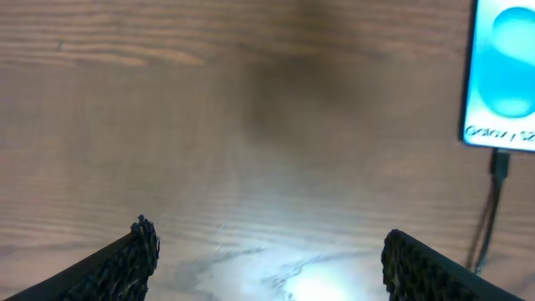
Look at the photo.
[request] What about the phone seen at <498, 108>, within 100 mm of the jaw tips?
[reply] nope
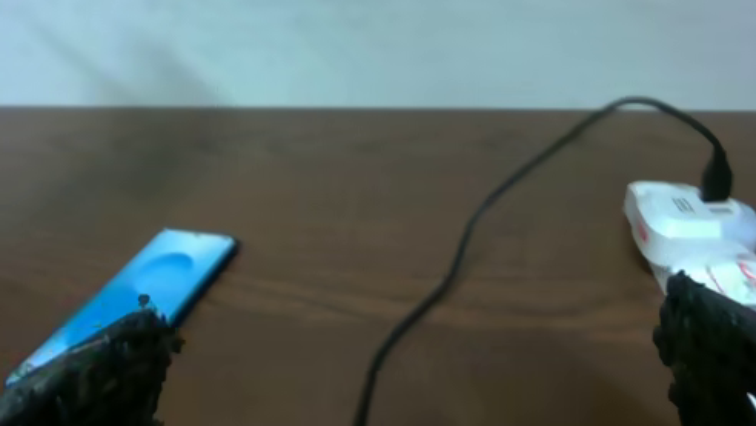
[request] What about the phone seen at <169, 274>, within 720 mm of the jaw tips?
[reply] yep
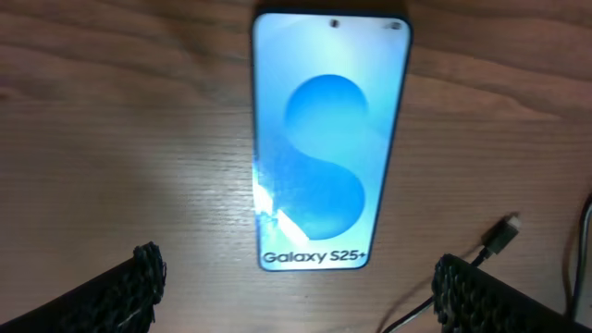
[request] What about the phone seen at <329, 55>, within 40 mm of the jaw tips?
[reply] nope
